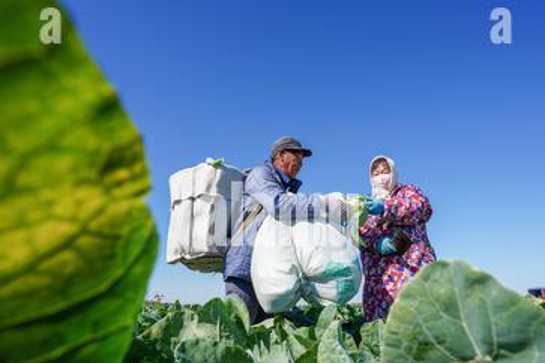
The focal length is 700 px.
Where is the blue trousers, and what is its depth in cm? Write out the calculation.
Position in the image: (246, 297)
Edge pixels: (230, 278), (263, 318)
Span in pixels = sqrt((263 - 230)^2 + (318 - 278)^2) = 52 px
Actual span: about 31.6 cm
Depth = focal length * actual span / span in pixels = 700 * 31.6 / 52 = 425.4 cm
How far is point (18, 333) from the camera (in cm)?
145.1
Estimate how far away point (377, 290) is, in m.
4.370
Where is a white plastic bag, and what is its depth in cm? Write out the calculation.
Position in the image: (304, 264)
Edge pixels: (252, 263), (361, 269)
Span in pixels = sqrt((361 - 252)^2 + (269 - 263)^2) = 109 px
Actual span: about 61.2 cm
Depth = focal length * actual span / span in pixels = 700 * 61.2 / 109 = 393.0 cm
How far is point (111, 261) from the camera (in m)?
1.467
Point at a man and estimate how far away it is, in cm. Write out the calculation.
Position in the image: (274, 203)
Edge pixels: (234, 293), (301, 143)
Span in pixels = sqrt((301 - 234)^2 + (293 - 143)^2) = 164 px
Actual span: about 99.4 cm
Depth = focal length * actual span / span in pixels = 700 * 99.4 / 164 = 424.3 cm
